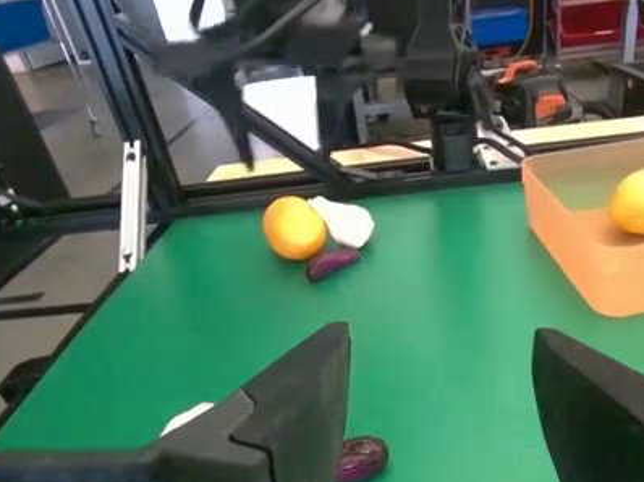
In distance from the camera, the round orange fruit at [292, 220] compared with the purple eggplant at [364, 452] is farther.
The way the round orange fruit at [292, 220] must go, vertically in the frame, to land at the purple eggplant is down.
